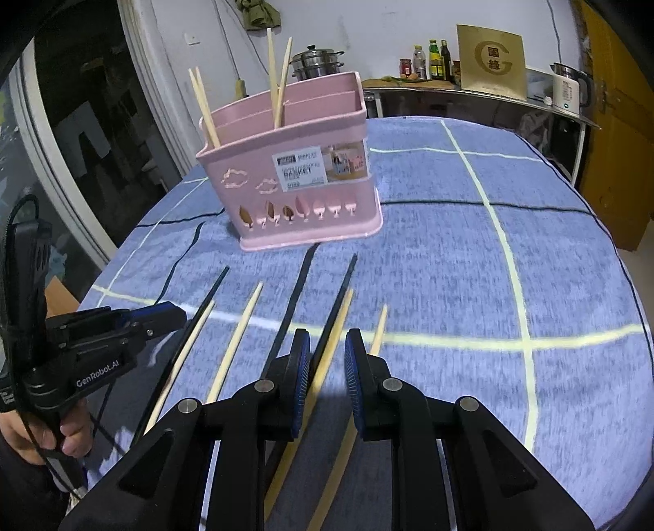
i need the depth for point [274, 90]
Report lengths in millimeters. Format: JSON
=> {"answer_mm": 169}
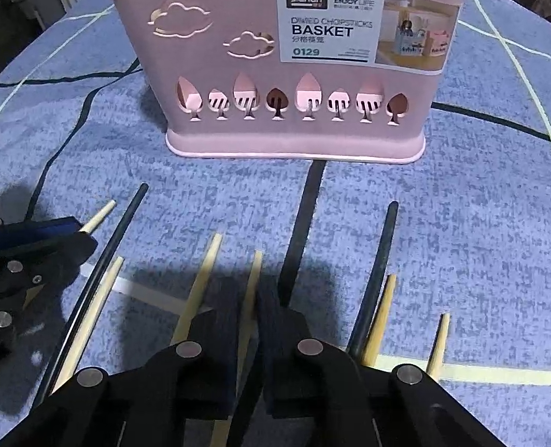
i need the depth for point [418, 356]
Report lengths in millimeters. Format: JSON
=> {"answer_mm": 109}
